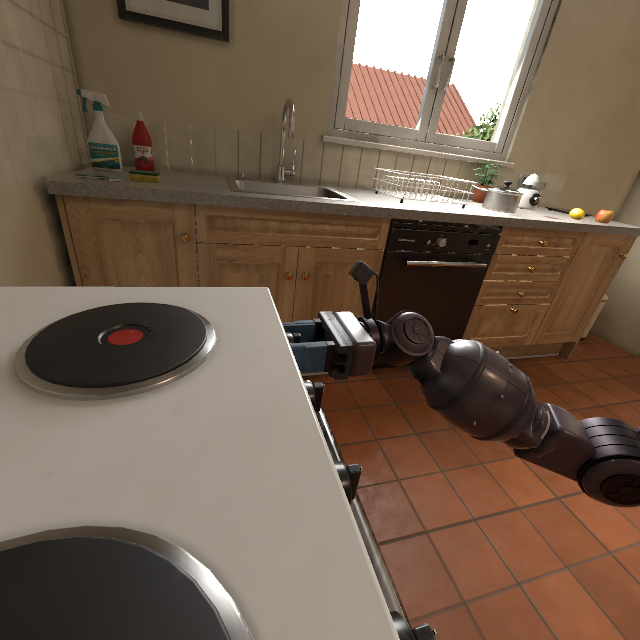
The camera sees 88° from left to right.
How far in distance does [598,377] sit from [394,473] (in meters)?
1.73

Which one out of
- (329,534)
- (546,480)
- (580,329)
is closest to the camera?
(329,534)

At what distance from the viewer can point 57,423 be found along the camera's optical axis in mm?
221

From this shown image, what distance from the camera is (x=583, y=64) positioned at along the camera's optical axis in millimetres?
1928

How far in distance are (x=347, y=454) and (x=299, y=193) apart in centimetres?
127.4

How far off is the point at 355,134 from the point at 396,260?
0.79 meters

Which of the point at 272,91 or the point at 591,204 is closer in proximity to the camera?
the point at 272,91

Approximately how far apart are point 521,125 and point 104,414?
255.7 centimetres

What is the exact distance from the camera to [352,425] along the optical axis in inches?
59.20

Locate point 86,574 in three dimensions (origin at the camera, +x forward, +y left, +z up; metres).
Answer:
(0.144, 0.101, -0.110)

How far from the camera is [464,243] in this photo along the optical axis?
5.149 feet

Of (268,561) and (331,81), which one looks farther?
(331,81)

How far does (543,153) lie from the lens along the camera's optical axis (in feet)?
7.00

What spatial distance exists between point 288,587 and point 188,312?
27.7cm

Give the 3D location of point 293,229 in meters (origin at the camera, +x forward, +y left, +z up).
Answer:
(1.329, 0.106, 0.363)

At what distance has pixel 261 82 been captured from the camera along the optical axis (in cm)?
154.6

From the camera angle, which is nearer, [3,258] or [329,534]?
[329,534]

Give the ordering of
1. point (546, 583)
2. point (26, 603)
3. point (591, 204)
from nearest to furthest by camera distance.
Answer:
point (26, 603) < point (546, 583) < point (591, 204)

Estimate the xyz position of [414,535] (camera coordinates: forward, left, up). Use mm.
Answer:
(1096, -313, -713)

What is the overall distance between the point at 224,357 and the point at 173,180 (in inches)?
50.16

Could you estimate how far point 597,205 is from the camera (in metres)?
2.46

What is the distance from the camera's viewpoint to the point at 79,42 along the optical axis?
4.335 feet

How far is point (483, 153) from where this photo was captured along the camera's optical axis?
204.0 centimetres
